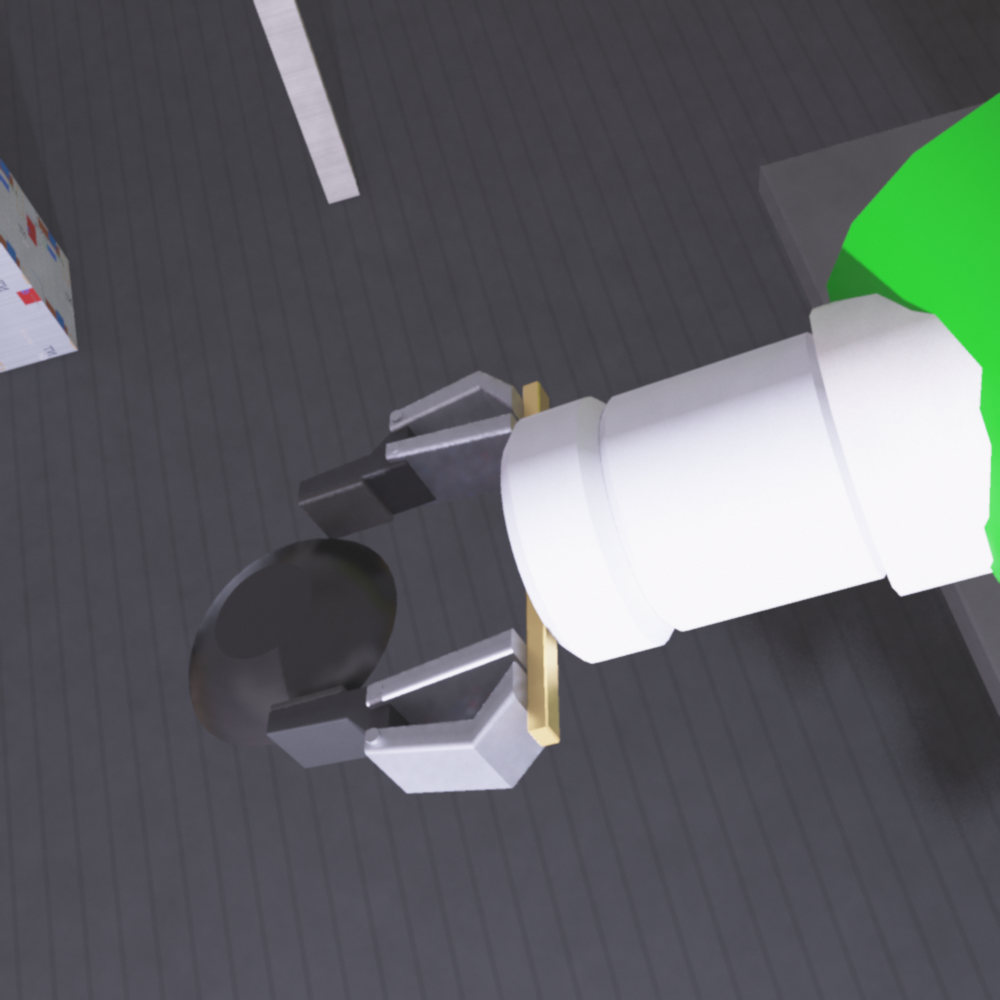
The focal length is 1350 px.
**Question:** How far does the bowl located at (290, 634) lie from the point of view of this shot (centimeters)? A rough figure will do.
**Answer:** 42cm

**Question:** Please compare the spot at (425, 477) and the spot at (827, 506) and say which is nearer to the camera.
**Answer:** the spot at (827, 506)

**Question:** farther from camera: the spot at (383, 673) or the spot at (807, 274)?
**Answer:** the spot at (383, 673)

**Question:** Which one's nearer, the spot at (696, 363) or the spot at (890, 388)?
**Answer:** the spot at (890, 388)

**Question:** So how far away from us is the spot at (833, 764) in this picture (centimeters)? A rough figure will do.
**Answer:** 139cm

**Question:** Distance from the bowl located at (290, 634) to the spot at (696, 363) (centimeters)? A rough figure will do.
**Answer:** 128cm

